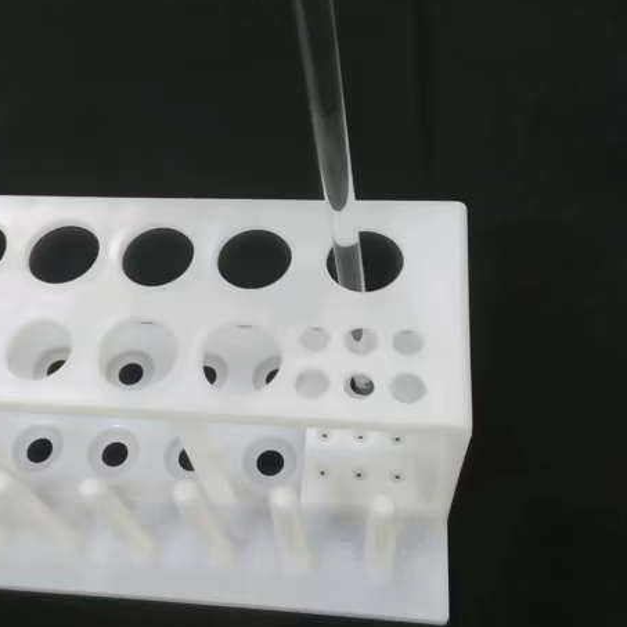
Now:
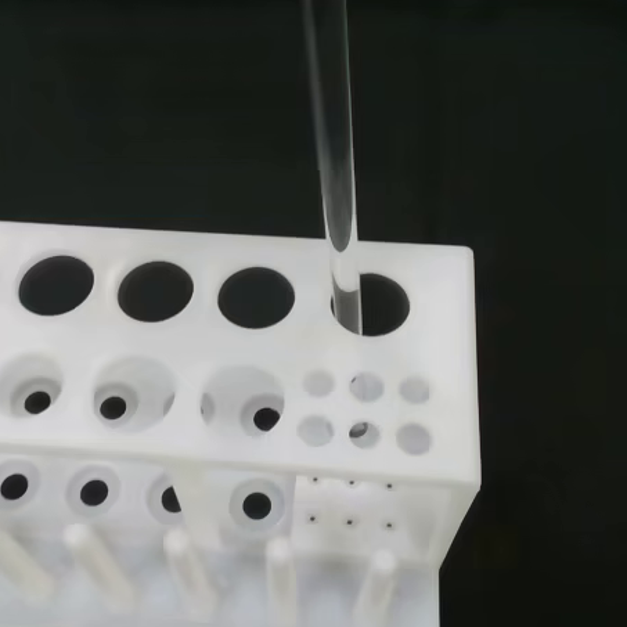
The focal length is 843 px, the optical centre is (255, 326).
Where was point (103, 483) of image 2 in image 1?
[123, 445]
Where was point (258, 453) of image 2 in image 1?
[256, 406]
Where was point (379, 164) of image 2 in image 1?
[387, 126]
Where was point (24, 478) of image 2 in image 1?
[48, 442]
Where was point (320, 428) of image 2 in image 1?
[316, 381]
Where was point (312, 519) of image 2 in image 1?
[322, 473]
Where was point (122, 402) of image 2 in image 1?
[140, 368]
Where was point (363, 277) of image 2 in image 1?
[361, 235]
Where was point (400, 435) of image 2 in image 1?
[394, 385]
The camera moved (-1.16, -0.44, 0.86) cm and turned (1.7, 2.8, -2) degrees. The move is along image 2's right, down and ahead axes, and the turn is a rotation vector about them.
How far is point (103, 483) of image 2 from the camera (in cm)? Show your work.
Same point in image 1: (123, 445)
Lens distortion: small
Corrected for the turn = (123, 445) rotated by (-1.7, -2.8, 2) degrees = (75, 466)
Shift in x = 75 - 103 = -28 px
Pixels from centre = 75 - 255 = -180 px
Depth = (focal length · move right - pixels from centre · move ahead) / shift = (843 · (-1.16) - (-180) · 0.86) / (-28) = (-977.88 - (-154.8)) / (-28) = -823.08 / (-28) = 29.4 cm
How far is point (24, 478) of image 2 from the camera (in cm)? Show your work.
Same point in image 1: (48, 442)
Lens distortion: small
Corrected for the turn = (48, 442) rotated by (-1.7, -2.8, 2) degrees = (-2, 461)
Shift in x = -2 - 24 = -26 px
Pixels from centre = -2 - 255 = -257 px
Depth = (focal length · move right - pixels from centre · move ahead) / shift = (843 · (-1.16) - (-257) · 0.86) / (-26) = (-977.88 - (-221.02)) / (-26) = -756.86 / (-26) = 29.1 cm
